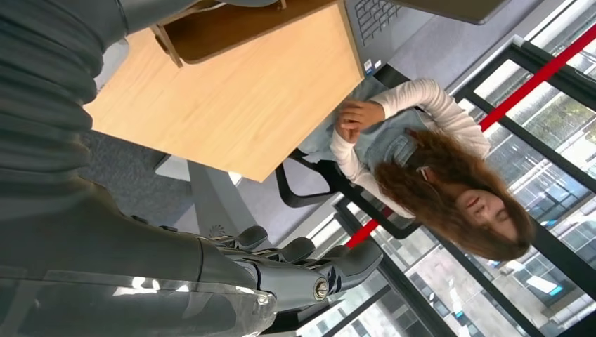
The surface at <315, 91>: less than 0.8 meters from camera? Yes.
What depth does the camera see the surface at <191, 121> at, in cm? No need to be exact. 46 centimeters.
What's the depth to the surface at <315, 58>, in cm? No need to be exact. 53 centimeters.
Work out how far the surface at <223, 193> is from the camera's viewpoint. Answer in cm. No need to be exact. 150 centimeters.
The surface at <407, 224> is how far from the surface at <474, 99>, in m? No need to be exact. 3.24 meters.
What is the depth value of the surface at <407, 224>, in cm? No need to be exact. 129 centimeters.
